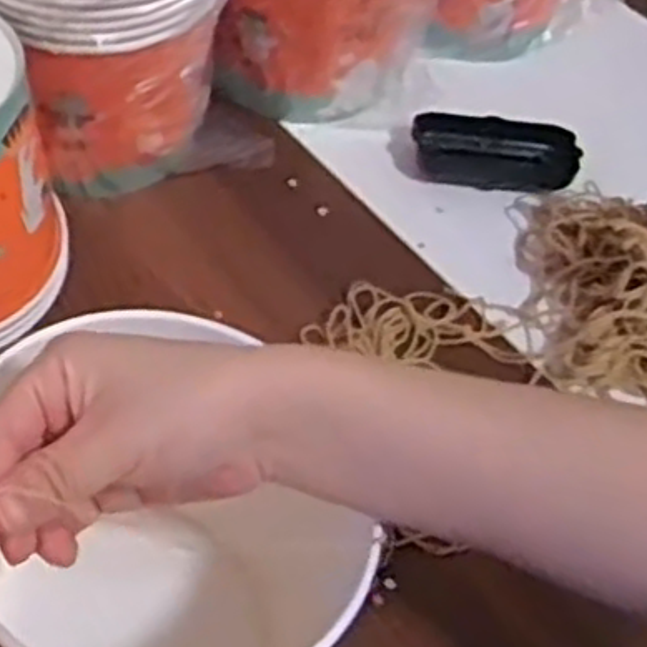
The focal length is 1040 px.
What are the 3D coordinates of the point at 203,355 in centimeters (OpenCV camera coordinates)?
(-4.1, 1.1, 36.1)

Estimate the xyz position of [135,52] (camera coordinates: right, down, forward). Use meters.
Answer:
(-0.105, -0.152, 0.567)

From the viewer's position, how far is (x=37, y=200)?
21.98 inches

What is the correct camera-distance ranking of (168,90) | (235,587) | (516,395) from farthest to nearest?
(168,90)
(235,587)
(516,395)

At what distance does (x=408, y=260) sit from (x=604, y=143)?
1.004 feet

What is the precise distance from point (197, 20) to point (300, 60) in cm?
13.5

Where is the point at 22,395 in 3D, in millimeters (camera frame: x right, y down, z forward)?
(-99, 24, 340)

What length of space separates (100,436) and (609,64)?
0.672 metres

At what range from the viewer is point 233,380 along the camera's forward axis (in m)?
0.361

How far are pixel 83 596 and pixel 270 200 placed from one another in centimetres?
31.1

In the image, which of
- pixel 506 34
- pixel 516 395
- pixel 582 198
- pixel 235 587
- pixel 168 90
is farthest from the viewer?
pixel 506 34

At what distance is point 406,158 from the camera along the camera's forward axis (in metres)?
0.729

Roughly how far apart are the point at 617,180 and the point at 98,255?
47.2 cm

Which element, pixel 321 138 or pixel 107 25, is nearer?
pixel 107 25

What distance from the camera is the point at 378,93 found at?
0.747 metres

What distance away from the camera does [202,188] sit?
0.700 m

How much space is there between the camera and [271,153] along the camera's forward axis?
2.280 ft

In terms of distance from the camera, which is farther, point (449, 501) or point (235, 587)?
point (235, 587)

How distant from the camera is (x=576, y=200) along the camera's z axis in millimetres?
689

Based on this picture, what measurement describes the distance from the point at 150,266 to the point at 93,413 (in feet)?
1.055

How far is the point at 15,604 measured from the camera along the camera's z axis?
470mm

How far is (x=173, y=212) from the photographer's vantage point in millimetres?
687

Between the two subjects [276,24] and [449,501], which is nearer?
[449,501]
